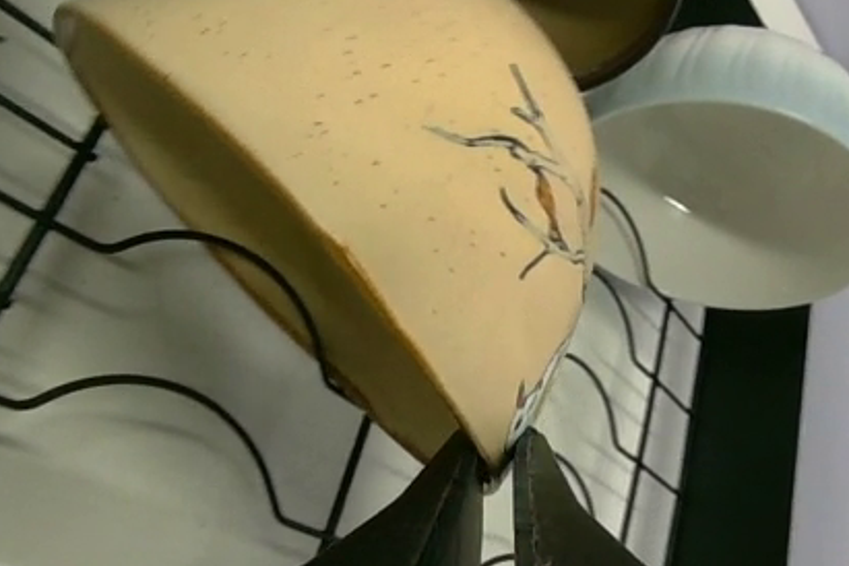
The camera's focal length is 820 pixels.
Prompt: how much further does the gripper need to advance to be level with the pale white bowl at (748, 168)
In millimetres, please. No need to be exact. Answer in JSON.
Response: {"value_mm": 138}

Prompt: how far left or right do the fingers have to go to be in line with the tan speckled bowl at (348, 209)
In millimetres, please. No need to be exact. Answer in JSON. Use signs: + is right.
Response: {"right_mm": -18}

Prompt: My fingers vs the pale white bowl at (748, 168): how far apart, left to right in millimetres? No need to be exact. Answer in JSON. Use signs: + is right.
Response: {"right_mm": 78}

